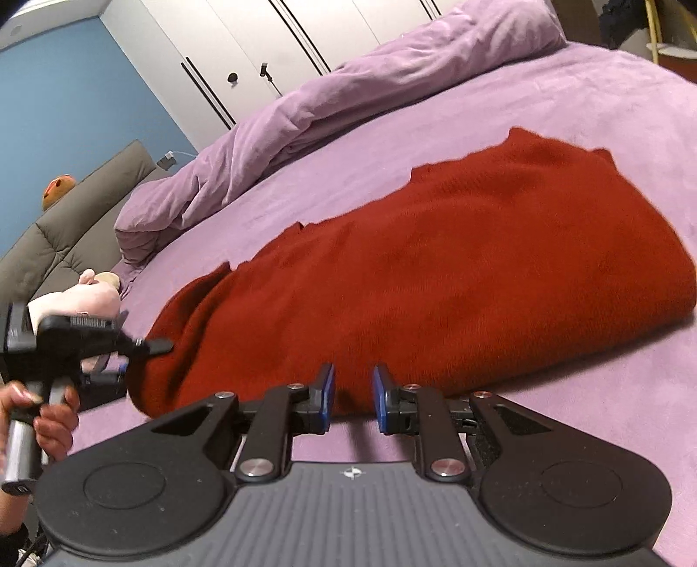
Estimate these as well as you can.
Where along the depth axis is the surface at (341, 265), counting from the camera (cm)? A rough figure will do.
=> 24 cm
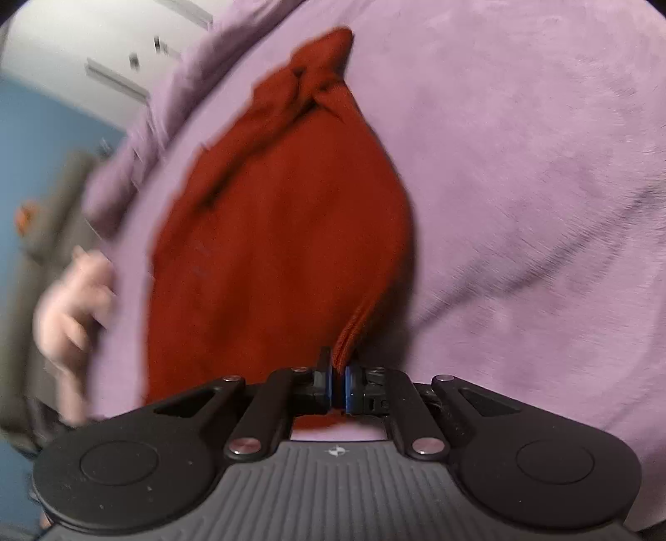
Where along the depth axis is the surface at (386, 325), counting from the camera (cm)? A rough figure will do.
=> 16 cm
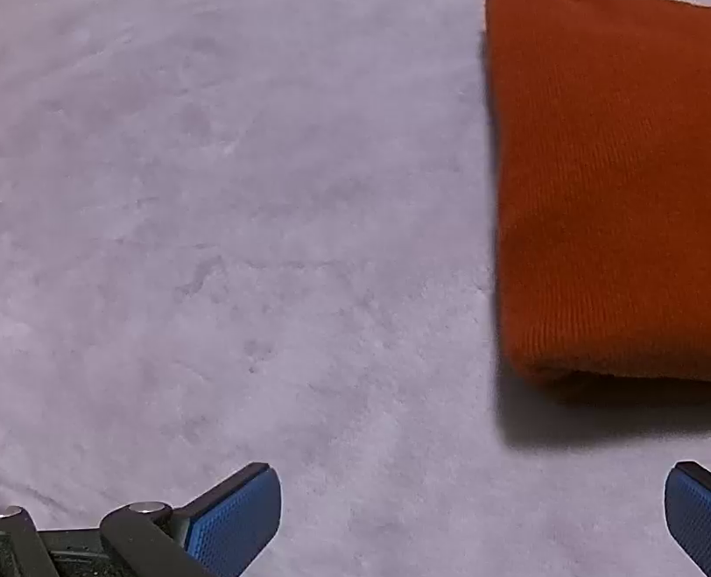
Where along the depth axis is the surface at (278, 299), counting from the camera (cm)? A rough figure will do.
=> 30 cm
